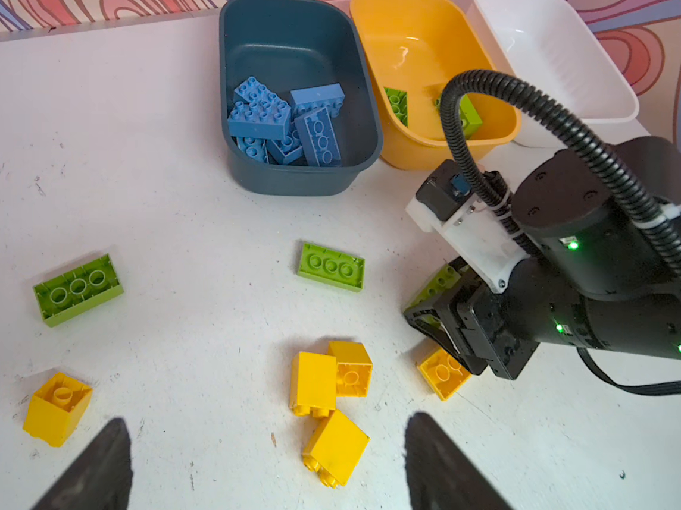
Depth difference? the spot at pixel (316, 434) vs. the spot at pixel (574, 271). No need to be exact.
3 in.
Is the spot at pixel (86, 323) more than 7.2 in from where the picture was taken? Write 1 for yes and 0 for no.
1
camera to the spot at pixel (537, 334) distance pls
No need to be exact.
13 in.
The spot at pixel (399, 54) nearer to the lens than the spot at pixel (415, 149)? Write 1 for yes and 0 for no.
0
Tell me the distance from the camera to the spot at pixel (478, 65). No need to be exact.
21 in.
